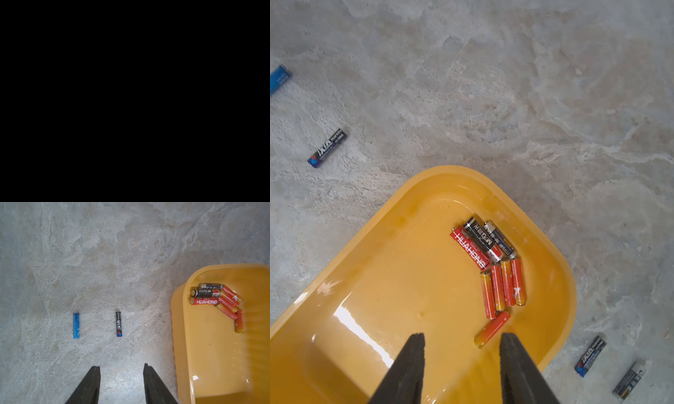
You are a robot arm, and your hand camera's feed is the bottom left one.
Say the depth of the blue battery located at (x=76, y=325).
Approx. 205 mm.
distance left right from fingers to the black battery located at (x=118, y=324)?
Left by 8 mm.
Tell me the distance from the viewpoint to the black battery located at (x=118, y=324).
Approx. 209 mm.
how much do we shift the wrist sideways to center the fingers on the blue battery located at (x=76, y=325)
Left by 81 mm.
